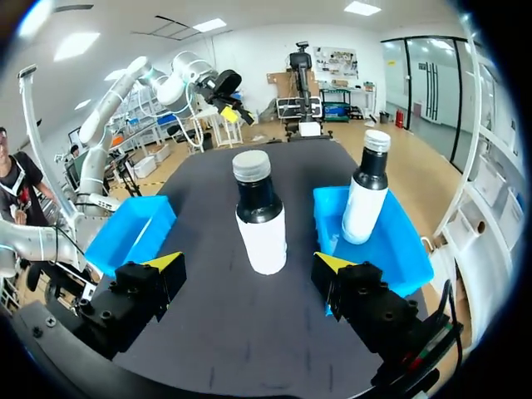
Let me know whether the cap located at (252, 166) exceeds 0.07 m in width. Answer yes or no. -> No
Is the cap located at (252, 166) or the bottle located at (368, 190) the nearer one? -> The cap sits closer.
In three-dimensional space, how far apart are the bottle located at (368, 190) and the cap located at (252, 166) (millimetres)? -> 175 mm
